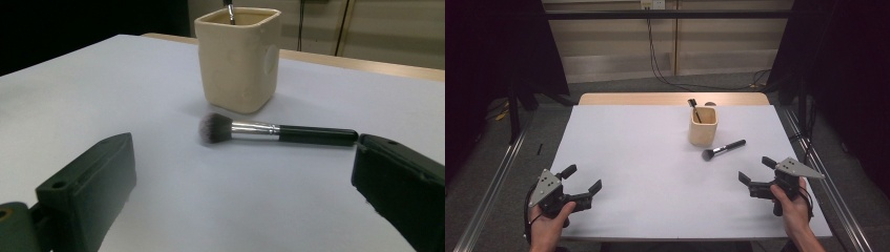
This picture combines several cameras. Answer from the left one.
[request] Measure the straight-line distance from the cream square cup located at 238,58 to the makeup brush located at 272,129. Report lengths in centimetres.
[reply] roughly 8.2 centimetres
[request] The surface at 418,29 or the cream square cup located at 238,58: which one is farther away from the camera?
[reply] the surface at 418,29
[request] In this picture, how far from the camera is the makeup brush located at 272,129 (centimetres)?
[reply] roughly 23.8 centimetres
